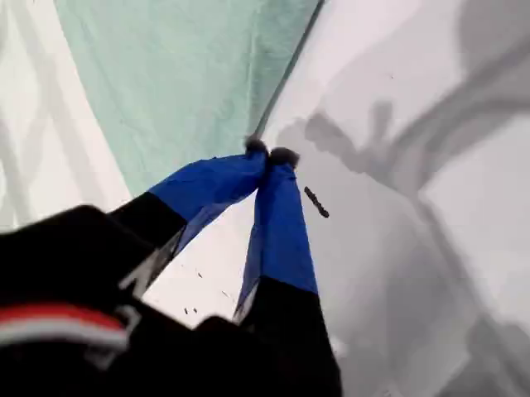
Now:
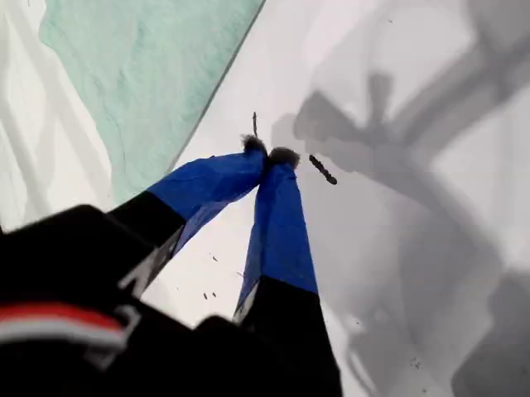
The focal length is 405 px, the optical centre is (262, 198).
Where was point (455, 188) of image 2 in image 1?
[443, 228]
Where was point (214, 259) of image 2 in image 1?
[200, 275]
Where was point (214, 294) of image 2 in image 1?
[195, 310]
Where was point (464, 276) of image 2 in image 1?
[445, 311]
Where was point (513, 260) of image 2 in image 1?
[492, 300]
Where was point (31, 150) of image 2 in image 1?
[17, 148]
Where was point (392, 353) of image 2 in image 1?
[370, 380]
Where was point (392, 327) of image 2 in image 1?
[372, 354]
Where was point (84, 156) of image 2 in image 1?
[73, 160]
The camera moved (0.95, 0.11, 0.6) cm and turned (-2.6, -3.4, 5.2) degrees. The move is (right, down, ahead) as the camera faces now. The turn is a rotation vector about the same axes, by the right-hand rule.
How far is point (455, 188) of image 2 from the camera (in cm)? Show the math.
Match in image 1: (443, 228)
Lens distortion: small
Without the rotation = (443, 228) rotated by (2.6, 3.4, -5.2) degrees = (474, 192)
Disparity in x = 474 − 455 = 19 px
Pixels from centre = 474 − 262 = 212 px
Depth = (focal length × move right − pixels from centre × move ahead) ÷ disparity = (405 × 0.95 − 212 × 0.6) ÷ 19 = (384.75 − 127.2) ÷ 19 = 257.55 ÷ 19 = 13.6 cm
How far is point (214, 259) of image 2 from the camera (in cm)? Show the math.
Match in image 1: (200, 275)
Lens distortion: small
Without the rotation = (200, 275) rotated by (2.6, 3.4, -5.2) degrees = (231, 260)
Disparity in x = 231 − 214 = 17 px
Pixels from centre = 231 − 262 = -31 px
Depth = (focal length × move right − pixels from centre × move ahead) ÷ disparity = (405 × 0.95 − (-31) × 0.6) ÷ 17 = (384.75 − (-18.6)) ÷ 17 = 403.35 ÷ 17 = 23.7 cm
